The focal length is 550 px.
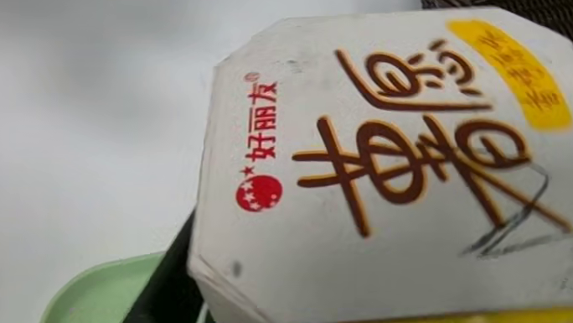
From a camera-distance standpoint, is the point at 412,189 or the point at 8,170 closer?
the point at 412,189

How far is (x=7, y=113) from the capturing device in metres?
0.404

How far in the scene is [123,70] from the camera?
0.424 m

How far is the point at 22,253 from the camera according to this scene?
327 mm

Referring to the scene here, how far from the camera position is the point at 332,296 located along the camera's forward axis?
0.060m

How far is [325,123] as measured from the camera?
77mm

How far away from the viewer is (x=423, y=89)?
0.080m

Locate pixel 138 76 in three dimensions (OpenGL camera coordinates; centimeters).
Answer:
(-10.8, 6.2, -41.9)

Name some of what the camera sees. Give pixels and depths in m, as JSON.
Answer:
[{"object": "box", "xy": [421, 205], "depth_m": 0.067}]

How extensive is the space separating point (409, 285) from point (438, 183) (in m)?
0.015

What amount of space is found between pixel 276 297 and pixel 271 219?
0.010 meters

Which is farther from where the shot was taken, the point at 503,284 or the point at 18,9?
the point at 18,9

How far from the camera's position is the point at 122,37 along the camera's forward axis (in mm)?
450

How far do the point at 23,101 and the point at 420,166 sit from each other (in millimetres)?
399

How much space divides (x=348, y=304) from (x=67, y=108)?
381 millimetres

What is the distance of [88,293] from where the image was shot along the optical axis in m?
0.304

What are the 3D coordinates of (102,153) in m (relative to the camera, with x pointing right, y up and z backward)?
(-0.119, 0.005, -0.372)

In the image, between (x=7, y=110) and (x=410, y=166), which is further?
(x=7, y=110)
